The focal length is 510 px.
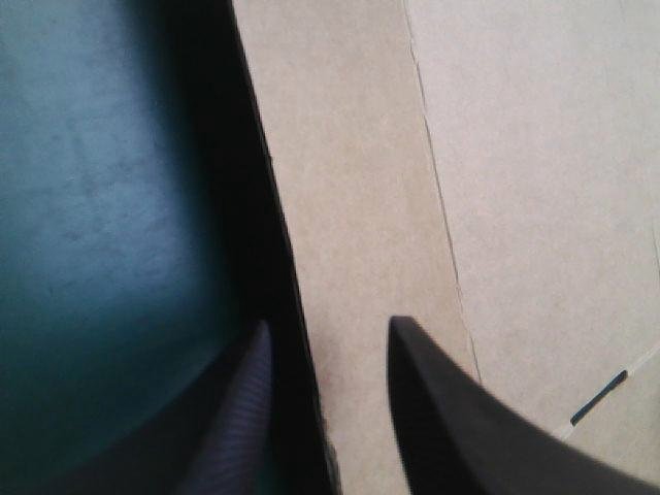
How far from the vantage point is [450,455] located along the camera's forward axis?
7.7 cm

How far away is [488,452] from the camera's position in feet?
0.220

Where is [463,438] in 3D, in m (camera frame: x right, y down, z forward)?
(0.019, 0.030, 0.072)

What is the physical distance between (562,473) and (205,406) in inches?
1.98

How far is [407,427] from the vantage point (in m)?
0.106

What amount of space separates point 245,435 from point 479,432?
0.151 feet

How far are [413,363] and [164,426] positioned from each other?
47 mm

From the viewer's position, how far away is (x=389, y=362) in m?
0.123

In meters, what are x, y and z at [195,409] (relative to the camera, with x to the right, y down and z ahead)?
(-0.020, 0.029, 0.079)

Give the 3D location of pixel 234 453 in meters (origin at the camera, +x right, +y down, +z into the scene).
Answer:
(-0.015, 0.039, 0.087)

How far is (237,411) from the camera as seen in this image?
9.0 cm

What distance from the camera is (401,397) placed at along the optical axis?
11.1 centimetres

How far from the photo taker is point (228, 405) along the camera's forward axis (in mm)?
84

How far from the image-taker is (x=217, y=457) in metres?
0.074

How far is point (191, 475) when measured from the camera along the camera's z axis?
62 mm
